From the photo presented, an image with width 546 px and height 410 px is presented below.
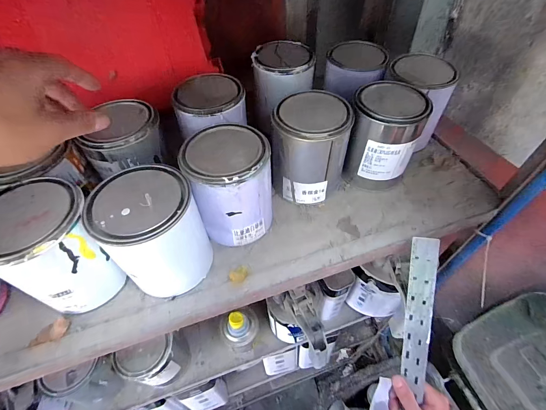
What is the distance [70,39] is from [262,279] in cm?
45.4

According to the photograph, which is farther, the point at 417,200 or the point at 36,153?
the point at 417,200

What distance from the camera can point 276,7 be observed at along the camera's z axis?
598mm

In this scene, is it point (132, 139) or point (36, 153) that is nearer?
point (36, 153)

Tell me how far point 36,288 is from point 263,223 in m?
0.258

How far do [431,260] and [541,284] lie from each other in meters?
0.493

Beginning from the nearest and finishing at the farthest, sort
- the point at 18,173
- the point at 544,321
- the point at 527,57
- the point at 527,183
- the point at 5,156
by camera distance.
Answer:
1. the point at 5,156
2. the point at 18,173
3. the point at 527,183
4. the point at 527,57
5. the point at 544,321

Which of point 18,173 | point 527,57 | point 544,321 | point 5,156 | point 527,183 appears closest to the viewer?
point 5,156

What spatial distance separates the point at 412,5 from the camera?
0.630 metres

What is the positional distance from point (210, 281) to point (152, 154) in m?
0.183

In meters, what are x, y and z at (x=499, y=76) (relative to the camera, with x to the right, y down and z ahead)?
(0.479, -0.272, 0.604)

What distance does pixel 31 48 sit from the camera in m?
0.410

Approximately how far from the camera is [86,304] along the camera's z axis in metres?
0.342

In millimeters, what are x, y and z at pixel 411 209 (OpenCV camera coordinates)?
(212, 7, 437)

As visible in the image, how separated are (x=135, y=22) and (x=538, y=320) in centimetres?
99.8

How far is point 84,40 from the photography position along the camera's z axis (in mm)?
436

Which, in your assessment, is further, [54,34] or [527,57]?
[527,57]

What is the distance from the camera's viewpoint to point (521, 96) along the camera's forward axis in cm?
57.3

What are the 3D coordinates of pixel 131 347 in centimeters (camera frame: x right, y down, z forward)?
(-25.3, 25.6, 51.1)

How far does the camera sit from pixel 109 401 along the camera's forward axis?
0.564m

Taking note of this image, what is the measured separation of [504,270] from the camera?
728 millimetres

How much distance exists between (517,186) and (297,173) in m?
0.309

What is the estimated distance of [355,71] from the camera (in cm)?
48.1
